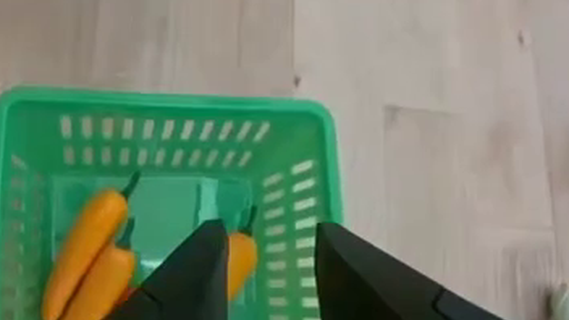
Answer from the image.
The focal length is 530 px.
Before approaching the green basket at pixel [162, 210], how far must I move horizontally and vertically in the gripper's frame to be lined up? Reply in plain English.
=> Aligning the claw with the green basket at pixel [162, 210] in the gripper's frame takes 3.6 cm left and 4.3 cm down.
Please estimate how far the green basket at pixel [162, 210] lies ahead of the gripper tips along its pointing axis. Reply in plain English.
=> The remaining forward travel before the fingers are even with the green basket at pixel [162, 210] is 10.1 cm.
